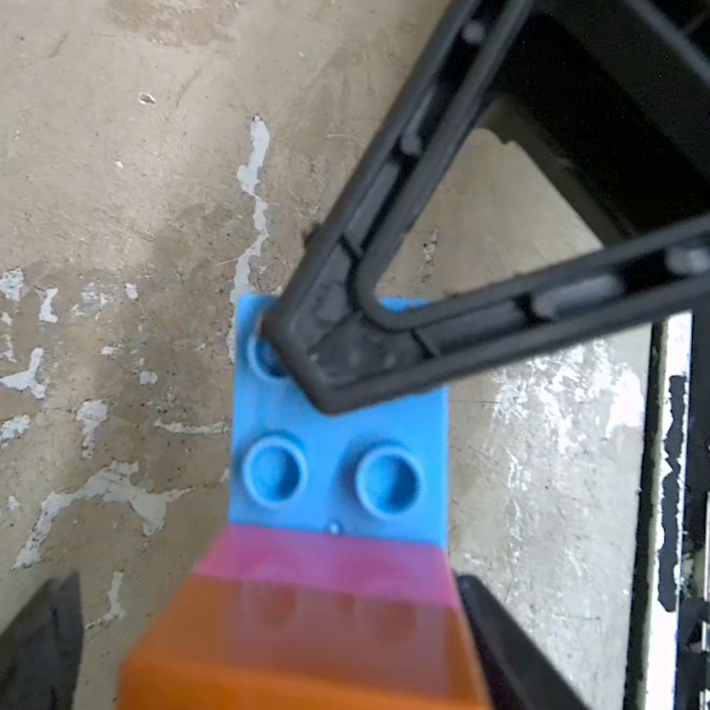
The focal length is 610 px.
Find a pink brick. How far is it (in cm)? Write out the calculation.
Pixel: (414, 574)
Endpoints: (209, 549), (452, 577)
Span in the image = √((452 − 209)² + (577 − 549)²) = 245 px
Actual span ≈ 3.2 cm
Depth = focal length × actual span / span in the image = 610 × 3.2 / 245 = 8.0 cm
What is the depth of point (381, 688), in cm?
5.6
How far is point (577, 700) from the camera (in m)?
0.070
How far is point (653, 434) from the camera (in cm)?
24.2
